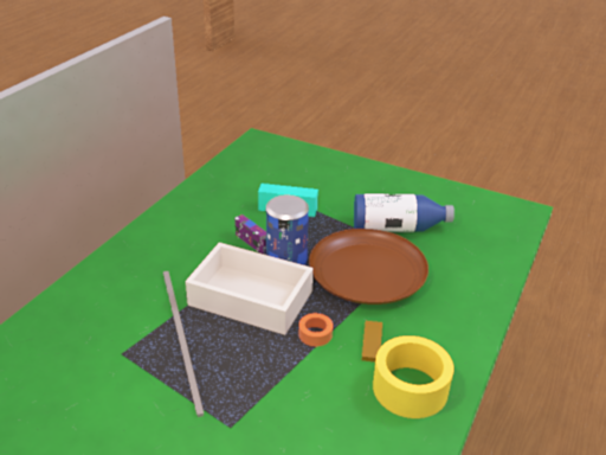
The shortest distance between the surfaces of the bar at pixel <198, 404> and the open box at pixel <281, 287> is 17 mm.
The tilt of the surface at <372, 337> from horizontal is 0°.
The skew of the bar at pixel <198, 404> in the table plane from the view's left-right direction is 72°.
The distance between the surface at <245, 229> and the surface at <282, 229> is 135 mm.
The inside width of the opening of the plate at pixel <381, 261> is 189 mm.
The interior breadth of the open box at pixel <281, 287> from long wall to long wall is 92 mm.
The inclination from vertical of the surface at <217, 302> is 0°.
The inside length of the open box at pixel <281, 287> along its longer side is 147 mm.
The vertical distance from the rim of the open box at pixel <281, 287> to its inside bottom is 39 mm.
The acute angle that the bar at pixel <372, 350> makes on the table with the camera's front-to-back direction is 7°.
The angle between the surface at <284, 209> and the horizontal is 1°.
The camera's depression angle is 35°.
